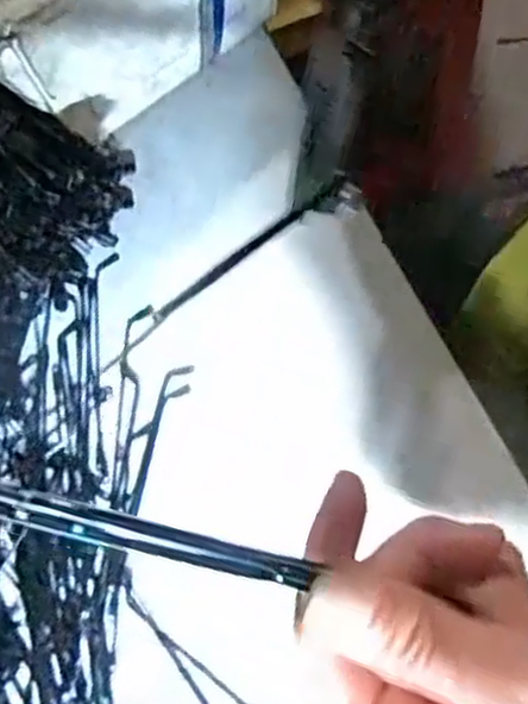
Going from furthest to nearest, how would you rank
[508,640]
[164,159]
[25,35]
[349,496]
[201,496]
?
[164,159] > [201,496] > [25,35] > [349,496] > [508,640]

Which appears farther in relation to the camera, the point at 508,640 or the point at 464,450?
the point at 464,450

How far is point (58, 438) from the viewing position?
0.337m

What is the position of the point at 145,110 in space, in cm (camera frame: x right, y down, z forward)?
(-5.3, -10.9, 36.2)

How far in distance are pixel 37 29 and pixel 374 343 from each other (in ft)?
0.586

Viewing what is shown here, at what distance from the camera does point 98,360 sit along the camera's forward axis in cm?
34.5

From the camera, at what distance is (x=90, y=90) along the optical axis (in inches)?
13.02

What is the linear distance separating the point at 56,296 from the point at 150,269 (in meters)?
0.040

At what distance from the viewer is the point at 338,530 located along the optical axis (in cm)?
23.4

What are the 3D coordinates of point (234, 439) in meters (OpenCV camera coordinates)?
(-0.011, 0.033, 0.335)

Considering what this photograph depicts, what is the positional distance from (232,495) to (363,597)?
11.7 centimetres

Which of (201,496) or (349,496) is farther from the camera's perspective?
(201,496)

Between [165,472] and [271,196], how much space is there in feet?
0.393

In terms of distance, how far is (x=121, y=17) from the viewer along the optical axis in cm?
31.2

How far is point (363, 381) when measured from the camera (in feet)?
1.108

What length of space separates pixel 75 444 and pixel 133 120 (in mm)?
142

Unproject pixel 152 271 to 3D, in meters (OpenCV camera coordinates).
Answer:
(-0.047, -0.035, 0.350)

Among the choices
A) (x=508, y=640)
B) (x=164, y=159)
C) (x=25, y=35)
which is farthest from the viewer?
(x=164, y=159)

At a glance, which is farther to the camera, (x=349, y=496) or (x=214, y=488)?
(x=214, y=488)

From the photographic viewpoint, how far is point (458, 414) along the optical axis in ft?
1.102

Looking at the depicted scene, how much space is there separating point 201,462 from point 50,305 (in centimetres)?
9.1

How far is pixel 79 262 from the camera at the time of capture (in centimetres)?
35.1

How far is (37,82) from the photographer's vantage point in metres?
0.308
